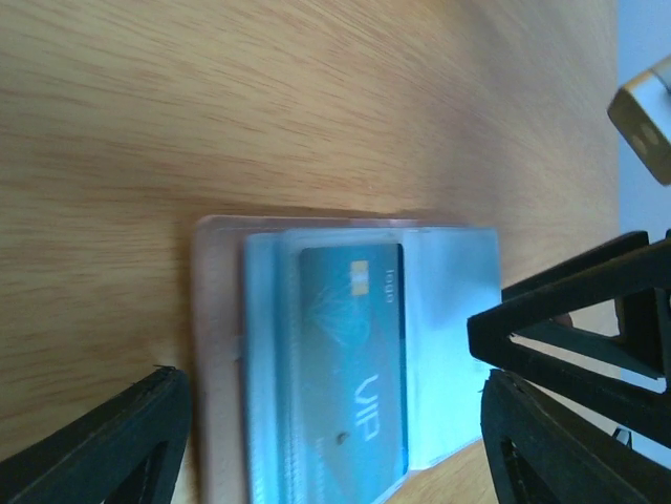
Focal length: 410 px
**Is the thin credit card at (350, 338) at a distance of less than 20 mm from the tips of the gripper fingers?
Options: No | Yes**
No

